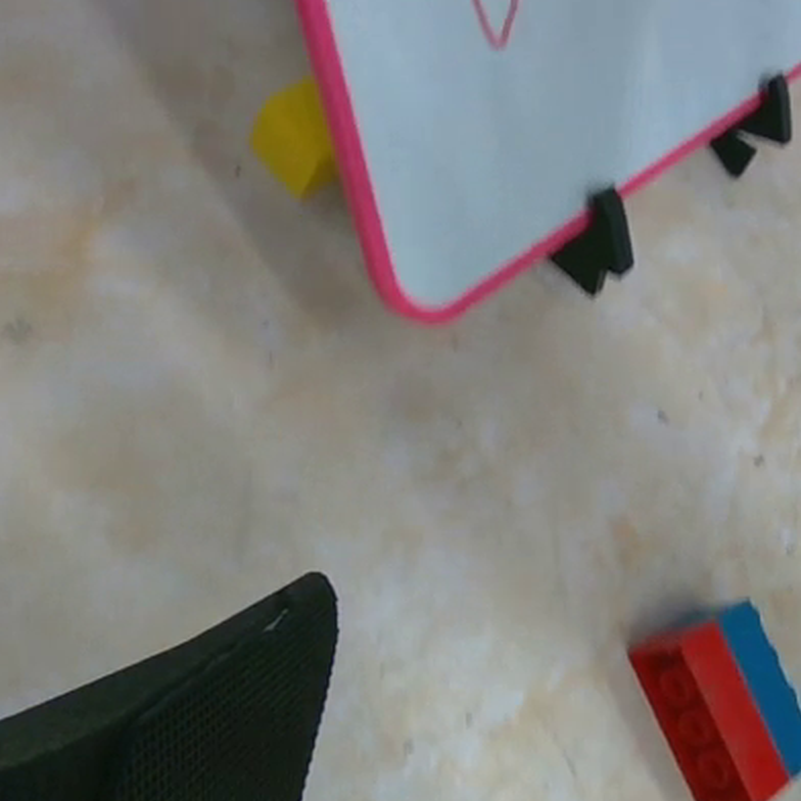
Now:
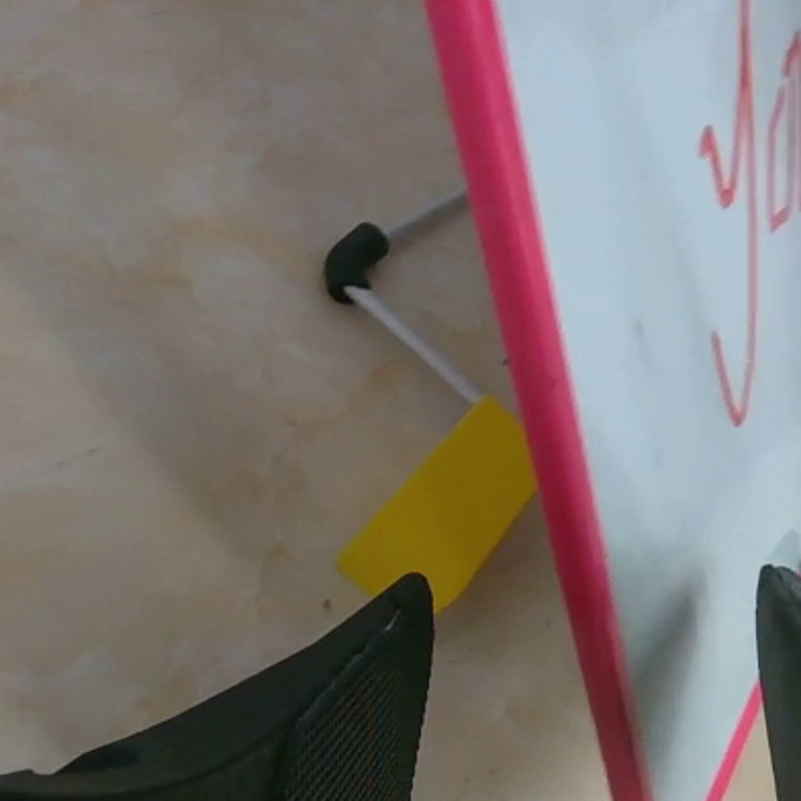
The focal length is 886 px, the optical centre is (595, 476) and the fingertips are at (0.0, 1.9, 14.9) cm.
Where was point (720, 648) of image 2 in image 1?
[484, 222]
